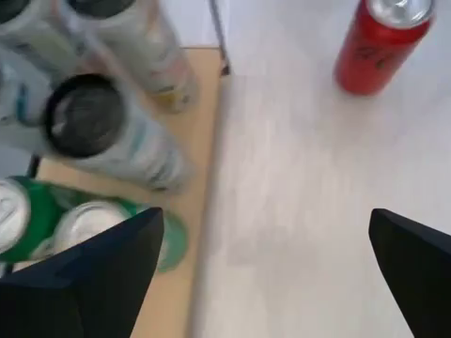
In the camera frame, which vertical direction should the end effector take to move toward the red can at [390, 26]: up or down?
up

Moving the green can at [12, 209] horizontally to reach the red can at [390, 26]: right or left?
right

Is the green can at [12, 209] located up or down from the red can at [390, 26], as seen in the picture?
down

